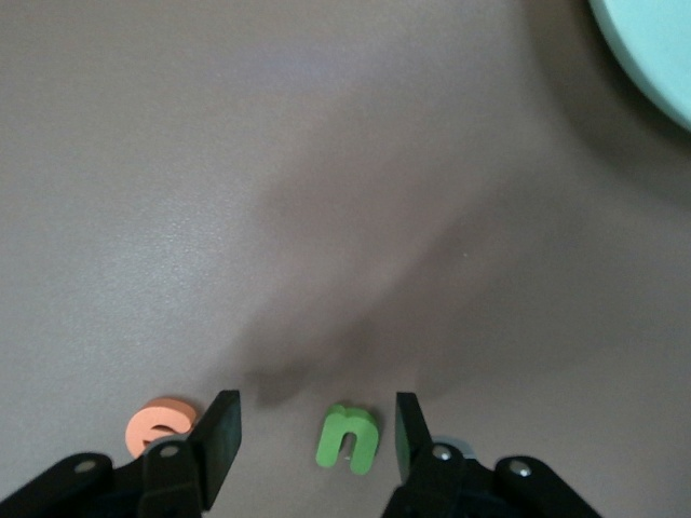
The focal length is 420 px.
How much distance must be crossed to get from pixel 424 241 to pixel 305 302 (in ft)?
0.178

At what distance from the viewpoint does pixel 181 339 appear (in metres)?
0.169

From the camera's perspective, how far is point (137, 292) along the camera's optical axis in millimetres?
167

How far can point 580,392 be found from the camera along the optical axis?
178 mm

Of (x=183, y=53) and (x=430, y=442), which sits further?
(x=183, y=53)

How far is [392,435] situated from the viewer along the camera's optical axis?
177 millimetres

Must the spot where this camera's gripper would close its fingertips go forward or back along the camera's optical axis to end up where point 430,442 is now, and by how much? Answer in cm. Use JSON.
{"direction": "back", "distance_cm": 4.6}

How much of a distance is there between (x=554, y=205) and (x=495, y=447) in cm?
10.5

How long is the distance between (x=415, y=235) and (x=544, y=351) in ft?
0.243

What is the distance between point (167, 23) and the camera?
15.7cm

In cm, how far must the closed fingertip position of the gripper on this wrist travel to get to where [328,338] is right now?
2.9

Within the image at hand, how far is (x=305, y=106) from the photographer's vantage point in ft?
0.531

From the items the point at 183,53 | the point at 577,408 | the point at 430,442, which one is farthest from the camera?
the point at 577,408

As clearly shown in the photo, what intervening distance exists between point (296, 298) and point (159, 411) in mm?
70

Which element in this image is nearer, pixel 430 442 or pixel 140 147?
pixel 430 442

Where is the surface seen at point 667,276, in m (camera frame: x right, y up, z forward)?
(0.134, -0.007, 0.173)

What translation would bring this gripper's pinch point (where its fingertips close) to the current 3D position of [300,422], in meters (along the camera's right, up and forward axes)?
(-0.009, -0.008, 0.011)

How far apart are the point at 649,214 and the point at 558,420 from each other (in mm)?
94

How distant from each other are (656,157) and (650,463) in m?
0.132

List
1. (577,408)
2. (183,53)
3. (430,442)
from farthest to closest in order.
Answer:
(577,408) → (183,53) → (430,442)

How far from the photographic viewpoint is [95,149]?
0.161m

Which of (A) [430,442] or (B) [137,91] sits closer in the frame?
(A) [430,442]

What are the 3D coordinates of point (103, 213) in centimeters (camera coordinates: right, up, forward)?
(-9.7, 1.9, 16.3)

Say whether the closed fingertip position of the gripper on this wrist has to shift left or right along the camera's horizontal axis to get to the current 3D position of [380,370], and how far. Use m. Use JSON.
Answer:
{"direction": "right", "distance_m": 0.024}

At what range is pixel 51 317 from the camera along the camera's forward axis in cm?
16.7

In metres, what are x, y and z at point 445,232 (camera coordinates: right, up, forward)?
(0.039, 0.011, 0.169)

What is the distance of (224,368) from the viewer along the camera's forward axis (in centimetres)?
17.1
